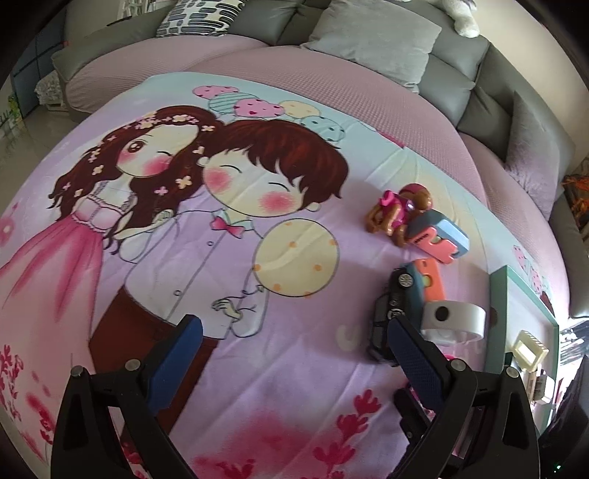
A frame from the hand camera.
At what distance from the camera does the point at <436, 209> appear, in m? It's roughly 0.233m from the lens.
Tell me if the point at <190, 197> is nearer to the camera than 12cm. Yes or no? no
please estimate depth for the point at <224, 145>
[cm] Approximately 19.7cm.
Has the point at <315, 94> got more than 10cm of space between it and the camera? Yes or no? yes
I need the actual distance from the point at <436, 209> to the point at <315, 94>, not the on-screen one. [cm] That's roughly 27.8cm.
